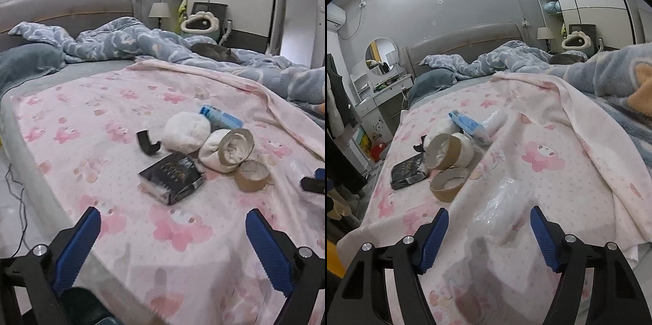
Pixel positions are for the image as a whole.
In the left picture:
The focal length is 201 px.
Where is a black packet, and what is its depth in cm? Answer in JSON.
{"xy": [172, 177], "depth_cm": 24.1}
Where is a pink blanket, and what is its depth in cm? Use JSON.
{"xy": [95, 122], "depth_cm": 38.3}
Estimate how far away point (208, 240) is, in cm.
19.1
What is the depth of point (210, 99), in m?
0.467
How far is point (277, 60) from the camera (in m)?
0.710
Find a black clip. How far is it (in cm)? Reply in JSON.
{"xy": [147, 143], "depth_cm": 31.2}
